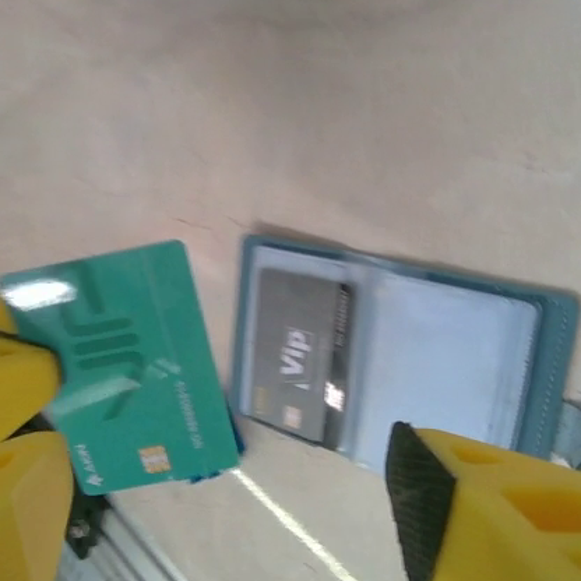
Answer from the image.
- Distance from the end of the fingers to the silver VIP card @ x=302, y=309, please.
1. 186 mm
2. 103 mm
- 1
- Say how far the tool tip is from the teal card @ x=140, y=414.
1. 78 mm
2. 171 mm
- 1
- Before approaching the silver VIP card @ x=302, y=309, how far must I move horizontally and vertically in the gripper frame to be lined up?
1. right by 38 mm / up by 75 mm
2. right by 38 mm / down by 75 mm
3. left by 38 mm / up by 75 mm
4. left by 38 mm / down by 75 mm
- 2
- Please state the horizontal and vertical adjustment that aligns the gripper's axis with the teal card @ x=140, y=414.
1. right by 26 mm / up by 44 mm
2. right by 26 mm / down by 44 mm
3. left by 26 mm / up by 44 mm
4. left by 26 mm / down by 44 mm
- 4
